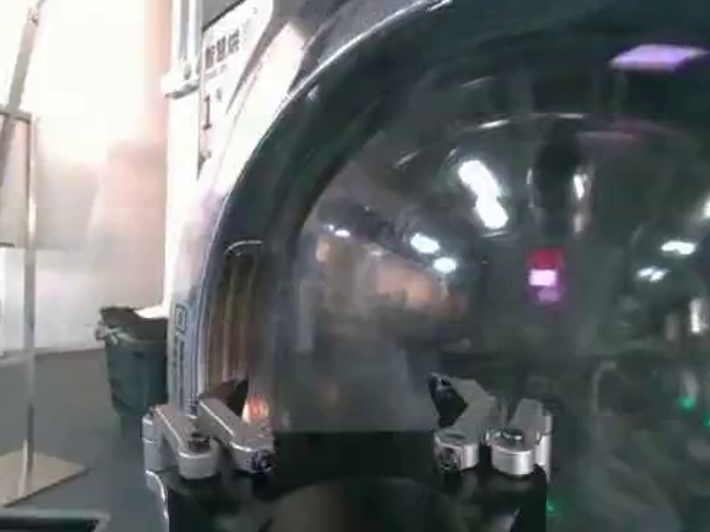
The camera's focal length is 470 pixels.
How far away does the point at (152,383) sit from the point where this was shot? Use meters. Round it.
1.47 meters
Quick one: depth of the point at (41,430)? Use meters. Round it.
1.60 meters
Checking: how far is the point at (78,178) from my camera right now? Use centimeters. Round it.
146 centimeters
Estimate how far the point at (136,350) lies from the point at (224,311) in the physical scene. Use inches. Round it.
51 inches
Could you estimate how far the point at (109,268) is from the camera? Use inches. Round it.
118 inches
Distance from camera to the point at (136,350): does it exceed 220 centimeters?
no
